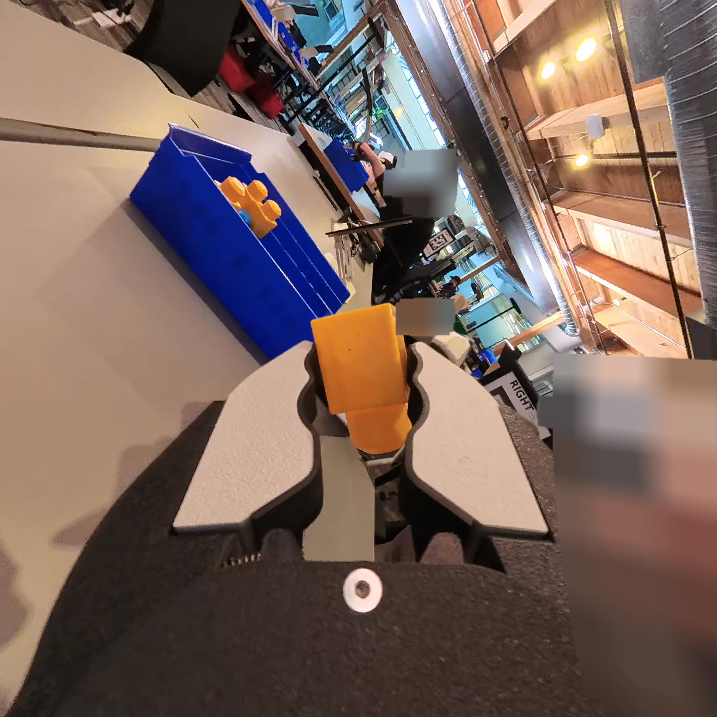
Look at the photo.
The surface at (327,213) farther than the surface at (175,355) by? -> 45.9 in
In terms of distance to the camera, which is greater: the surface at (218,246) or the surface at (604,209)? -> The surface at (604,209)
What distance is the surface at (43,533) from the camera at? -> 7.3 in
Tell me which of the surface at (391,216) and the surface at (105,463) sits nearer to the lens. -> The surface at (105,463)
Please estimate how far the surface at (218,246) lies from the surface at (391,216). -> 85.1 in
